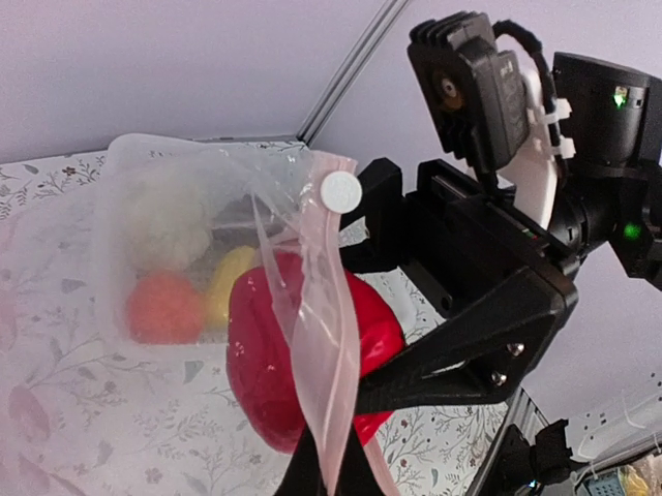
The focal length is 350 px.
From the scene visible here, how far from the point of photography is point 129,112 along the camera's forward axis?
1.463 ft

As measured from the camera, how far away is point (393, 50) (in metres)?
0.636

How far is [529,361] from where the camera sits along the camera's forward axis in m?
0.110

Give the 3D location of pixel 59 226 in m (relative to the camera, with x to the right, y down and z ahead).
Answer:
(-0.318, -0.020, 0.335)

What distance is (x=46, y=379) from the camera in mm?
238

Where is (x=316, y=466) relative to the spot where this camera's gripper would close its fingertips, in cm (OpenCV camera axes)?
(-0.3, -0.4, -2.9)

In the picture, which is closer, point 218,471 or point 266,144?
point 218,471

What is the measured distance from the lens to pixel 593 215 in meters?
0.156

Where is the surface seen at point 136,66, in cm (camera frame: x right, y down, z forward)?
(-26.4, -24.3, 39.4)

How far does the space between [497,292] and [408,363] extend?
39 mm

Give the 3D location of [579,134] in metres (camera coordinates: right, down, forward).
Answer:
(0.128, -0.055, 0.142)

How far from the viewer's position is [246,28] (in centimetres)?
46.5

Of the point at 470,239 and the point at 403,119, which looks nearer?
the point at 470,239

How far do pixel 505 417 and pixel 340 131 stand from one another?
68.0cm

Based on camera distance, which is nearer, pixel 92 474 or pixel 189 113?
pixel 92 474

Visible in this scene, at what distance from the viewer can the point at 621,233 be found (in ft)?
0.539

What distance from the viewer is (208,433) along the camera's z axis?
11.80 inches

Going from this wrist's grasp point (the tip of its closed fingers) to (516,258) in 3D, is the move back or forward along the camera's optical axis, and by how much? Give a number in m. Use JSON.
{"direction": "forward", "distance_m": 0.024}

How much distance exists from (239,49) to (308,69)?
0.179m

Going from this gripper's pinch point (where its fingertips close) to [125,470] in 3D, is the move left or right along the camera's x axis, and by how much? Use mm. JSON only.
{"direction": "left", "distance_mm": 180}

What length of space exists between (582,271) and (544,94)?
0.571m

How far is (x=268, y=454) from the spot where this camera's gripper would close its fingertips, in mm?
284

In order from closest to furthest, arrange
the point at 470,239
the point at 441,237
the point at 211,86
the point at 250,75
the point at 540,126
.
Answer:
1. the point at 540,126
2. the point at 470,239
3. the point at 441,237
4. the point at 211,86
5. the point at 250,75

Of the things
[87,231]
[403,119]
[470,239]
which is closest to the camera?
[470,239]

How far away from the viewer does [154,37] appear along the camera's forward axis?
0.379 meters

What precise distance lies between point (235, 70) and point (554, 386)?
2.790 feet

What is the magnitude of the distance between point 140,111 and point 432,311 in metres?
0.600
